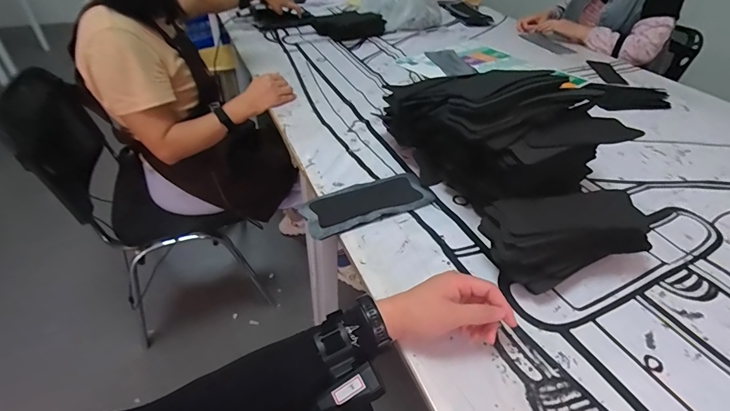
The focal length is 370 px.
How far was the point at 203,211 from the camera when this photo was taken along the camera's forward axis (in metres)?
1.12

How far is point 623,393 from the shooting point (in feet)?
1.39

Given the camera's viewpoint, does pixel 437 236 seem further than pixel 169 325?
No

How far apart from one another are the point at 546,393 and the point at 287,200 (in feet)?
3.18

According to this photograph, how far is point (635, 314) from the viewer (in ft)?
1.66

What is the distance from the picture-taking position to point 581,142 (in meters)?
0.56

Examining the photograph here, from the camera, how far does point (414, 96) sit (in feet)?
2.13

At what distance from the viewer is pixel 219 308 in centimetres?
146.5

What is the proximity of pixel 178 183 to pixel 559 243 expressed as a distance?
0.97 metres

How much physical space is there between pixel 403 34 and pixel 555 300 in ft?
4.24

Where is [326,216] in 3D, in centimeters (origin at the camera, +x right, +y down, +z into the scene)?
(-6.3, 1.8, 61.8)

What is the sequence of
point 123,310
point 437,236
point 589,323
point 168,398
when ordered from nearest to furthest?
point 168,398 → point 589,323 → point 437,236 → point 123,310

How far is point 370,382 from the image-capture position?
39.0 centimetres

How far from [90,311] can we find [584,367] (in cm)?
158.4

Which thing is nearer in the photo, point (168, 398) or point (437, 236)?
point (168, 398)

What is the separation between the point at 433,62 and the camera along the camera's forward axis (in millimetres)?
1223

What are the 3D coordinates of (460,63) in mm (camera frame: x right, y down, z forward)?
(315, -469, 1226)

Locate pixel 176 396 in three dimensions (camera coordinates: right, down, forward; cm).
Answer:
(-19.3, 19.6, 38.1)

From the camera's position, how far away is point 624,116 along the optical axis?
3.200 ft

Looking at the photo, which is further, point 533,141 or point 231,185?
point 231,185

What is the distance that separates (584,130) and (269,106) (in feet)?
2.36

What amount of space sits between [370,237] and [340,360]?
22.6 centimetres

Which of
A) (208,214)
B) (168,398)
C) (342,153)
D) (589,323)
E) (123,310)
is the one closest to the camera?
(168,398)
